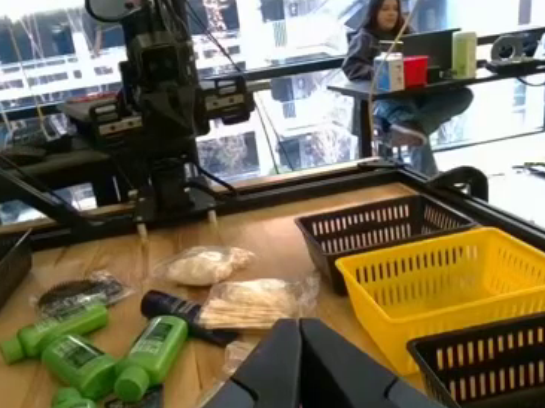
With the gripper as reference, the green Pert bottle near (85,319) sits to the left.
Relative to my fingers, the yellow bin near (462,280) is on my right.
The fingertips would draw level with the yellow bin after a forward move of 30.5 centimeters.
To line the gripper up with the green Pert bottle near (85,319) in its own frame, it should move 17.6 centimeters to the left and 16.6 centimeters down.
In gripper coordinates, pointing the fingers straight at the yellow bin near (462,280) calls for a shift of 17.5 centimeters to the right and 12.3 centimeters down.
